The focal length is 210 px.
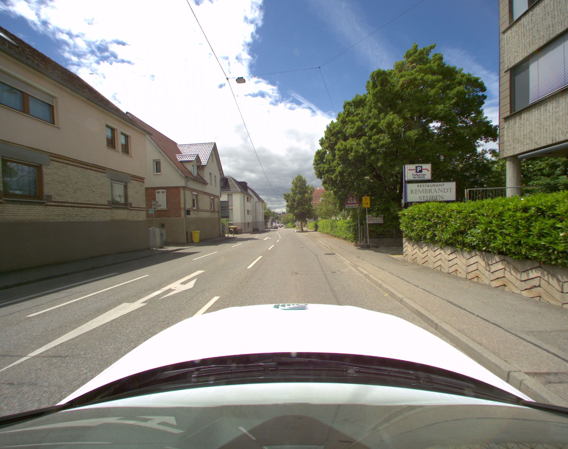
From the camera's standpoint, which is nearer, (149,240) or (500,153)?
(500,153)

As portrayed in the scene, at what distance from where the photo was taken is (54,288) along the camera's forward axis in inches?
216

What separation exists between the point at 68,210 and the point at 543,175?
85.7 feet

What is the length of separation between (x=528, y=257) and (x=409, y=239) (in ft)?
12.5

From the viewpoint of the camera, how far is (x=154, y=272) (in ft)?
23.1

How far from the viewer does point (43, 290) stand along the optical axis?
5500 millimetres

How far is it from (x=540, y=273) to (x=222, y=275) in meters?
7.04

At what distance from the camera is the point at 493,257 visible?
4.37 meters

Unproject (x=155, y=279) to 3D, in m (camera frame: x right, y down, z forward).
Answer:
(-3.84, 1.60, 6.16)

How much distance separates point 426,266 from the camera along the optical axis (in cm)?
657

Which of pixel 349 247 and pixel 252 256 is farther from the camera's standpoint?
pixel 349 247

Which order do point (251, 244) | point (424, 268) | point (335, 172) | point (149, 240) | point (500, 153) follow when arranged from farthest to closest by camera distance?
point (251, 244) → point (149, 240) → point (335, 172) → point (500, 153) → point (424, 268)

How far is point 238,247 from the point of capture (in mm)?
15034

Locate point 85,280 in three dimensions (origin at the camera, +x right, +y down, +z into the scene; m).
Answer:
(-5.96, 1.68, 6.26)

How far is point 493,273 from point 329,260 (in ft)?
16.9

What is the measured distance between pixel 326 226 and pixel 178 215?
1660 centimetres

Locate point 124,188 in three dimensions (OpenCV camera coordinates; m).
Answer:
(-9.69, -2.05, 12.61)

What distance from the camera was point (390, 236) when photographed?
42.7 feet

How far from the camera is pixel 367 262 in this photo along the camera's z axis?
7.74 m

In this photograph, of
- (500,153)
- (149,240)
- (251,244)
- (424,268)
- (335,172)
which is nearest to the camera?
(424,268)

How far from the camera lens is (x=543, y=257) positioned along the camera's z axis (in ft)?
11.2

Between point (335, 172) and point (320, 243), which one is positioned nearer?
point (335, 172)

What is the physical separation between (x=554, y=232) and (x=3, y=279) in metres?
13.0
